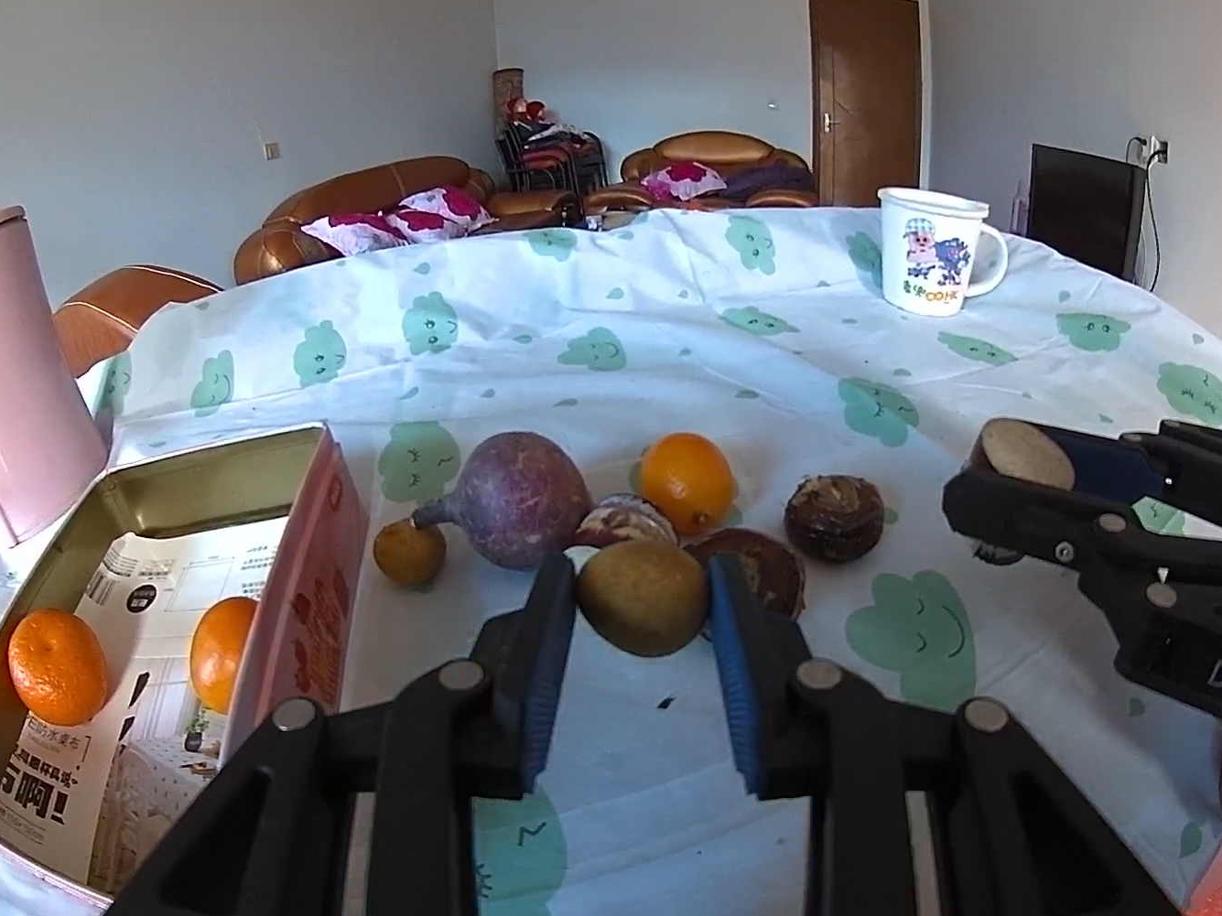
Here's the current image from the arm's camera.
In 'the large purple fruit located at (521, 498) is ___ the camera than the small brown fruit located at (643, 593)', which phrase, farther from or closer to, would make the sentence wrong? closer to
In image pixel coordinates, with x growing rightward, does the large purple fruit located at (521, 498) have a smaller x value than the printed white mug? yes
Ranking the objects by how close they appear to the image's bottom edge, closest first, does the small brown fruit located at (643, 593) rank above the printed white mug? yes
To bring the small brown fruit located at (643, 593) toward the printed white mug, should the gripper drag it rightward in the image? yes
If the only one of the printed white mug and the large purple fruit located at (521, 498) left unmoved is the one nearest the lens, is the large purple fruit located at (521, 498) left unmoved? yes
